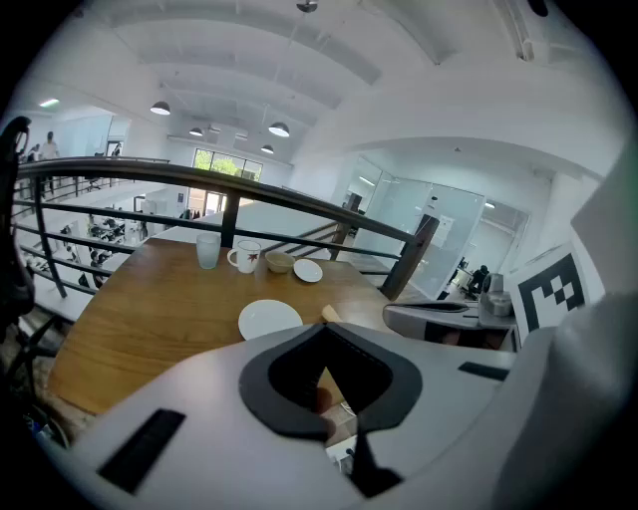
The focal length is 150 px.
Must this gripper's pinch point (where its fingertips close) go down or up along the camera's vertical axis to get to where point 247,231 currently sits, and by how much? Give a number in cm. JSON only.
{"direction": "up", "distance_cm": 16.0}

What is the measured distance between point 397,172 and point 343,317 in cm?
485.4

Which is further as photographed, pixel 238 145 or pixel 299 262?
pixel 238 145

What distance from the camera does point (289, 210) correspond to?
2096 millimetres

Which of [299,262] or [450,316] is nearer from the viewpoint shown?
[450,316]

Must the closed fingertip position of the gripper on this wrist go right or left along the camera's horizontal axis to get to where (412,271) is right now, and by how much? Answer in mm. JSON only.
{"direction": "right", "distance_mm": 1022}

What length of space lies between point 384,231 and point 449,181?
3658mm

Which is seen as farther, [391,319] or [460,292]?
[460,292]

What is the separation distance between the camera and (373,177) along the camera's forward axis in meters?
3.762

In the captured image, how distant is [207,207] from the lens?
3698mm

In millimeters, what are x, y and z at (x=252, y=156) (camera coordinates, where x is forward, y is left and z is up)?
(4260, 2290, 3276)

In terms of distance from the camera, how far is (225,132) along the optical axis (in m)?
3.376

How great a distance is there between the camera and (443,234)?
2987 mm

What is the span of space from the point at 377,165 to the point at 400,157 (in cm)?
65.8

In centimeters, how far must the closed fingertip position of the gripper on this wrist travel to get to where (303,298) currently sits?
38.2

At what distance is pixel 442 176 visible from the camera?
2909 mm

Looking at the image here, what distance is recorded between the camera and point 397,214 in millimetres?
3878

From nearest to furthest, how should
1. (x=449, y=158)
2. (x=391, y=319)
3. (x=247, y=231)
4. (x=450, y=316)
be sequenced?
(x=450, y=316)
(x=391, y=319)
(x=247, y=231)
(x=449, y=158)

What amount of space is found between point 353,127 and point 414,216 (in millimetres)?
2618

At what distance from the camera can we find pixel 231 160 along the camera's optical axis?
4.067 metres

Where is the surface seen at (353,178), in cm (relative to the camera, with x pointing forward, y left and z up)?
(348.6, -80.0, 190.0)

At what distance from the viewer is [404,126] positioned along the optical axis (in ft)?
4.921

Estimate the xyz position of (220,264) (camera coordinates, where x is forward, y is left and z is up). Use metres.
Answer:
(0.466, 0.349, -0.034)

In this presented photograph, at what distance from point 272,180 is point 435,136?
503.9 centimetres

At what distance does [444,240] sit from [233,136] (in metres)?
6.536

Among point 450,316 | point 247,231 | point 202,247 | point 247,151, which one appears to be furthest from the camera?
point 247,151

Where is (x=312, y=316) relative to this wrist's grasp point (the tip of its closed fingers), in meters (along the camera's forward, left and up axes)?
(0.308, 0.034, -0.126)
